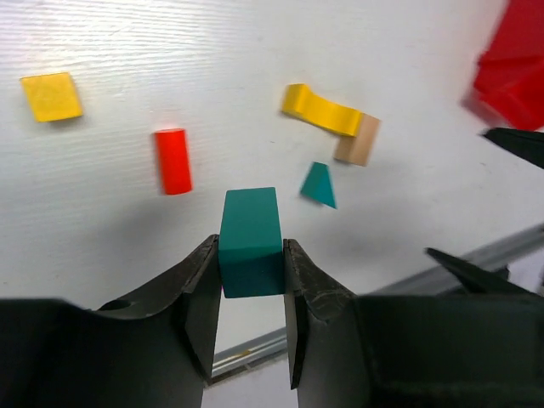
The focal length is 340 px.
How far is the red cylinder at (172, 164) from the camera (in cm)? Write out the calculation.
Real span ≈ 5.2 cm
Edges: (168, 129), (177, 194)
Span in pixels = sqrt((177 - 168)^2 + (194 - 129)^2) = 66 px
Depth = focal length * real span / span in pixels = 340 * 5.2 / 66 = 26.8 cm
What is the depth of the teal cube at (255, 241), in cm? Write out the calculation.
Real span ≈ 2.4 cm
Edges: (218, 244), (281, 240)
Span in pixels = sqrt((281 - 218)^2 + (244 - 240)^2) = 63 px
Depth = focal length * real span / span in pixels = 340 * 2.4 / 63 = 13.0 cm
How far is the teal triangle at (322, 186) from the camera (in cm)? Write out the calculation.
Real span ≈ 3.5 cm
Edges: (316, 203), (329, 169)
Span in pixels = sqrt((329 - 316)^2 + (203 - 169)^2) = 36 px
Depth = focal length * real span / span in pixels = 340 * 3.5 / 36 = 33.1 cm
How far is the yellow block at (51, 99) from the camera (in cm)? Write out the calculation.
Real span ≈ 2.6 cm
Edges: (48, 74), (55, 121)
Span in pixels = sqrt((55 - 48)^2 + (121 - 74)^2) = 48 px
Depth = focal length * real span / span in pixels = 340 * 2.6 / 48 = 18.4 cm
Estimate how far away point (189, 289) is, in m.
0.087
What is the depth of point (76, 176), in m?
0.251
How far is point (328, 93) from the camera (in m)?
0.330
